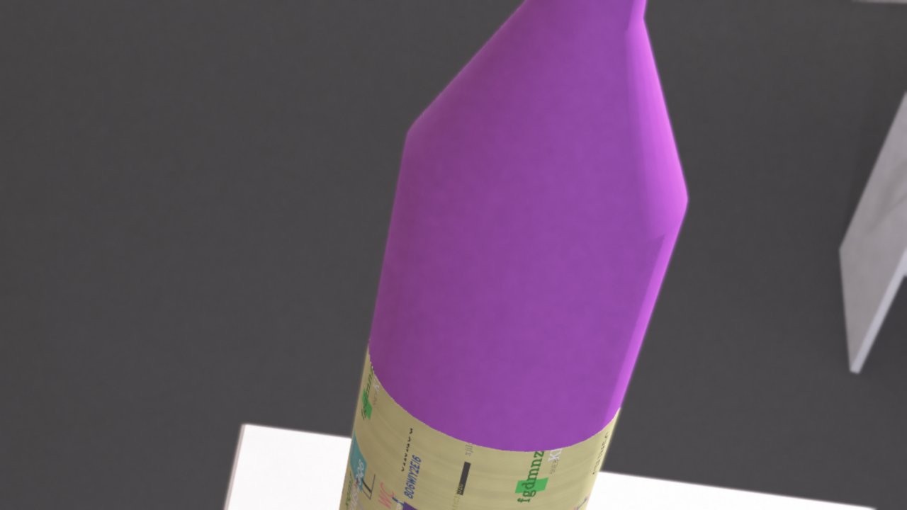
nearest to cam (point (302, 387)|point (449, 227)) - Point (449, 227)
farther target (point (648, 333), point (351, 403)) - Point (648, 333)
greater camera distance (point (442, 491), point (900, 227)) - Point (900, 227)
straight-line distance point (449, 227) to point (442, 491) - 0.3 feet
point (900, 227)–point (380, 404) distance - 6.0 feet
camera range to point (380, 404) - 1.3 feet
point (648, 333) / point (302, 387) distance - 2.0 feet
